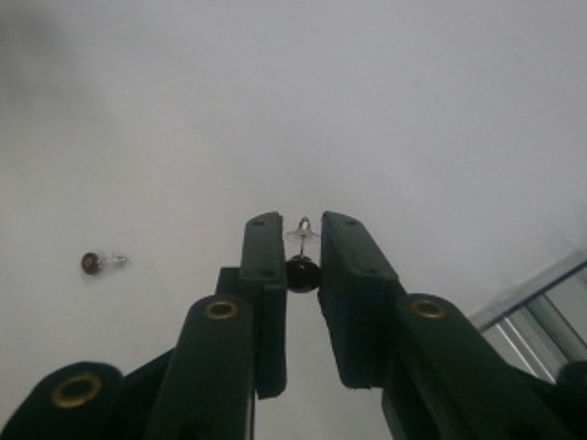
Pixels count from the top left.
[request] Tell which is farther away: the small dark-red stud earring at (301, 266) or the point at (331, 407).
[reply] the point at (331, 407)
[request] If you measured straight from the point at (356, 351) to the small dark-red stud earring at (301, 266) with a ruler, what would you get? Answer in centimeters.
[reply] 2.8 cm
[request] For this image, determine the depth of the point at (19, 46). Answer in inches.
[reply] 10.0 in
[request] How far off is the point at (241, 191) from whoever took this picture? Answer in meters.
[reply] 0.226 m
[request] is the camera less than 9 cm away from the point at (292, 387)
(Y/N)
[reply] N
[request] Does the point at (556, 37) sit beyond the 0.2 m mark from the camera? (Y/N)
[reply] Y
